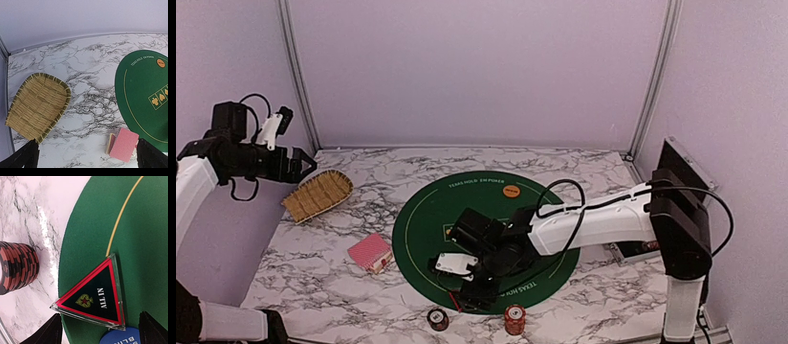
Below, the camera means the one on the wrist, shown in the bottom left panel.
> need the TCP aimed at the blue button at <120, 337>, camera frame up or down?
Down
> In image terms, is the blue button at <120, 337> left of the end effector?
Nope
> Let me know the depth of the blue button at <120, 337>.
100 mm
